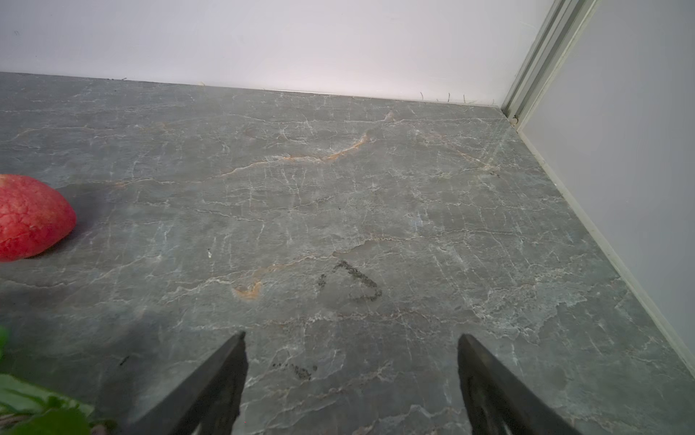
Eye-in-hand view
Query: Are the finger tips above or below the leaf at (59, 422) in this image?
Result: above
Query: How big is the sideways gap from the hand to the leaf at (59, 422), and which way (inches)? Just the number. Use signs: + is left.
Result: +4.7
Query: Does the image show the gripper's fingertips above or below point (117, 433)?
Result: above
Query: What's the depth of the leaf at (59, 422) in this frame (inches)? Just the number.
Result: 4.0
